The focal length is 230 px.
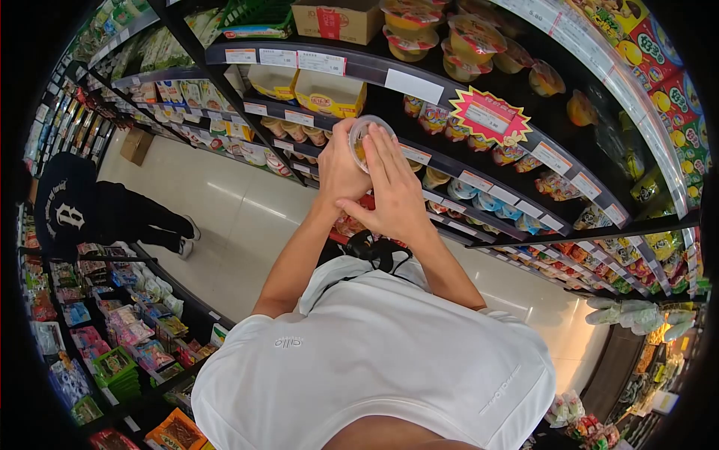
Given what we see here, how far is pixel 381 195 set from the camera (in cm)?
30.4

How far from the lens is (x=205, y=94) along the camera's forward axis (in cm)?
59.1

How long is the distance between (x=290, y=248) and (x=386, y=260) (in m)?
0.238

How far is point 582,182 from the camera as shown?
0.313 metres

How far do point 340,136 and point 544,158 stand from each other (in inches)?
14.68

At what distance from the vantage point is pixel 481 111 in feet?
1.035

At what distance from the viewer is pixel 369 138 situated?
30.0 centimetres

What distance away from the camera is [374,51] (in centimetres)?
31.6

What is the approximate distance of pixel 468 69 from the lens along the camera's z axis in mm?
258

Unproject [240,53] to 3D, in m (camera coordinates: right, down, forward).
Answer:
(-0.266, -0.359, 0.321)

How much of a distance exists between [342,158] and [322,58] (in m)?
0.208

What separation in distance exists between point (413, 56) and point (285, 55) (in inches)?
9.14

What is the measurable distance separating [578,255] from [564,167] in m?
0.752

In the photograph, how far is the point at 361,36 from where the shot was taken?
0.301 metres

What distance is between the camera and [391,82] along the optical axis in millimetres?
330

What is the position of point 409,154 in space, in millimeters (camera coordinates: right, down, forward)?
(109, -185, 571)

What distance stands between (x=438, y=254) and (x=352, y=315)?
0.531 feet

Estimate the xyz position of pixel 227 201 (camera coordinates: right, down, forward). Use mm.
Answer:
(-1012, -174, 1427)

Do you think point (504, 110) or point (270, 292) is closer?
point (504, 110)
